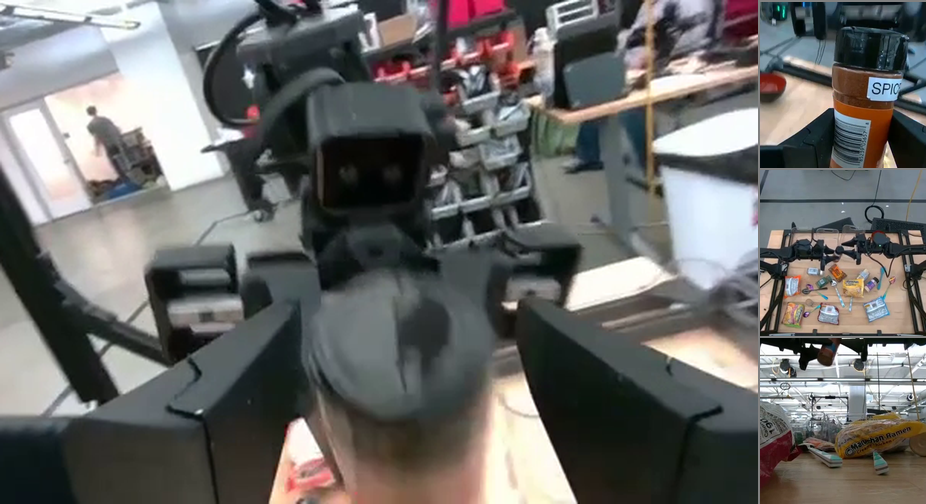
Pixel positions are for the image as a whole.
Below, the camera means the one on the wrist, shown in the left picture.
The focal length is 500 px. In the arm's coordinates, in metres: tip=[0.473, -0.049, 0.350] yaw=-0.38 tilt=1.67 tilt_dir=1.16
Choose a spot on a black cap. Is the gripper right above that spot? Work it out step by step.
Black cap: pixel (395, 342)
Spot straight below the gripper: (419, 358)
Error right in the picture: about -0.005 m
Error up in the picture: about 0.004 m
Picture right, in the arm's axes = (cos(yaw), sin(yaw)) = (cos(-0.38), sin(-0.38)) = (0.929, -0.371)
Picture up, in the arm's axes = (-sin(yaw), cos(yaw)) = (0.371, 0.929)
Move = error right * picture right + error up * picture up = -0.005 * (0.929, -0.371) + 0.004 * (0.371, 0.929) = (-0.003, 0.006) m
Goal = tip + move = (0.473, -0.049) + (-0.003, 0.006) = (0.470, -0.043) m
Distance to move = sqrt((-0.003)^2 + 0.006^2) = 0.007 m
Lined up (within 0.02 m)? 0.007 < 0.02, so yes
